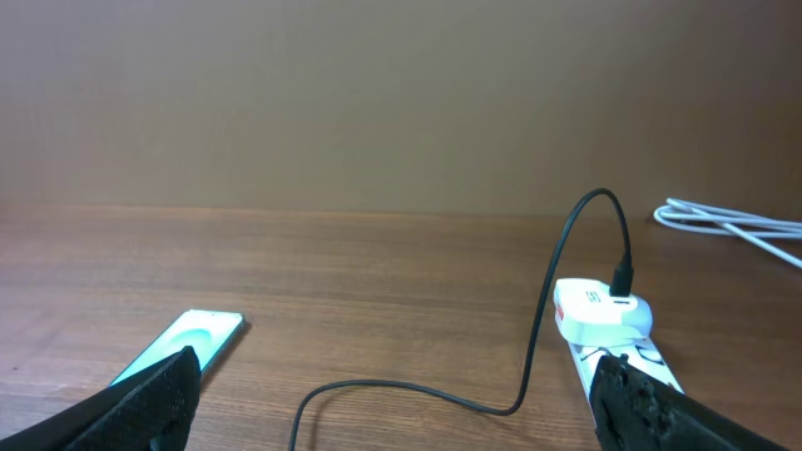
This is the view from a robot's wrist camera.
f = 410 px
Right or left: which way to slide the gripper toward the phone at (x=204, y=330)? left
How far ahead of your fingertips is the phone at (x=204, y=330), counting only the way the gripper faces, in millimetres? 232 millimetres
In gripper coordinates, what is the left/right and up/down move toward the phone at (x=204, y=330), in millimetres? left by 183 millimetres; down by 178 millimetres
